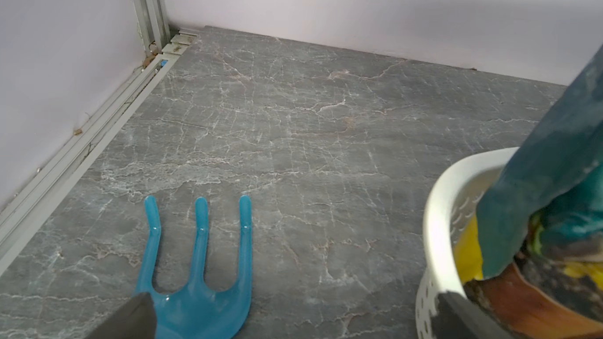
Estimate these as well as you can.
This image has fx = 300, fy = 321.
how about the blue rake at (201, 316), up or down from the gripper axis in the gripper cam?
Down
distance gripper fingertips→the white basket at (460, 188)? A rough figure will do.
11 cm
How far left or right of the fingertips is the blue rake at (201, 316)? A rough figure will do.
5 cm left
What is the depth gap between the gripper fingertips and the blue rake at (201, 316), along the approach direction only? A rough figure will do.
5 cm
